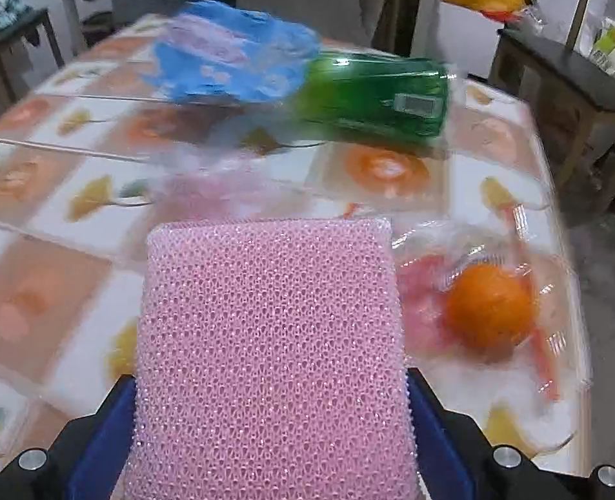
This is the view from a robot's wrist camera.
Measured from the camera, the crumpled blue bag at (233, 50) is 28.9 cm away.
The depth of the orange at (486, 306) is 18.1 cm.
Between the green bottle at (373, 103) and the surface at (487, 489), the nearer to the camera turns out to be the surface at (487, 489).
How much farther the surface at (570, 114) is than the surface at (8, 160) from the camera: 78.5 cm.
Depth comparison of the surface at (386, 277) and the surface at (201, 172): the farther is the surface at (201, 172).
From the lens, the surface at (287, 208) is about 26.6 cm away.
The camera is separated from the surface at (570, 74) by 75.7 cm.
